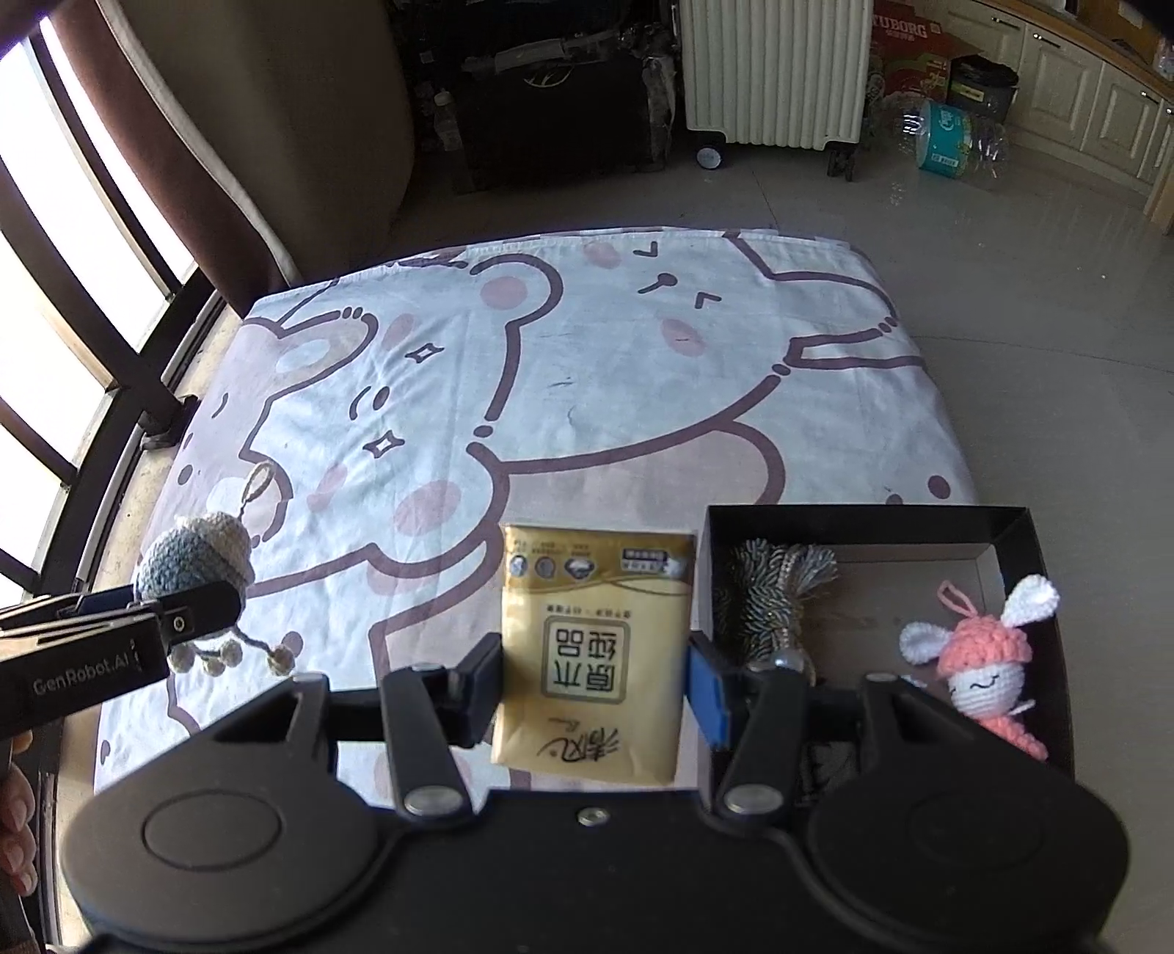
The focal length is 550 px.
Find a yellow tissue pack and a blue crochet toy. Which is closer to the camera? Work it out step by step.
Yellow tissue pack: pixel (593, 604), depth ≈ 12.8 cm
Blue crochet toy: pixel (210, 548), depth ≈ 17.9 cm
Depths: 12.8 < 17.9
Answer: yellow tissue pack
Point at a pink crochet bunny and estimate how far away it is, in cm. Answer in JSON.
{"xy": [984, 654], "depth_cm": 22.1}
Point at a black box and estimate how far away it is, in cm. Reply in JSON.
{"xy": [894, 555], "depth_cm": 29.6}
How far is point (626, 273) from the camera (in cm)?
46.8
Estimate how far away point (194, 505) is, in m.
0.410
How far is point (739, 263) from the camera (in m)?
0.461
